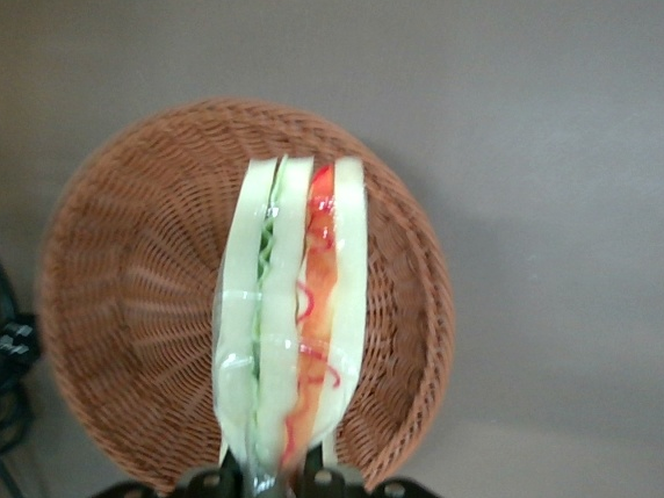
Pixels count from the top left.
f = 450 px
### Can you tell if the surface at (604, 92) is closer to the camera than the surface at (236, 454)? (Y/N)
N.

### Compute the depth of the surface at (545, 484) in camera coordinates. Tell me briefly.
The surface at (545, 484) appears at a camera distance of 335 mm.

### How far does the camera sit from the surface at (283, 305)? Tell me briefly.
Seen from the camera, the surface at (283, 305) lies at a depth of 132 mm.

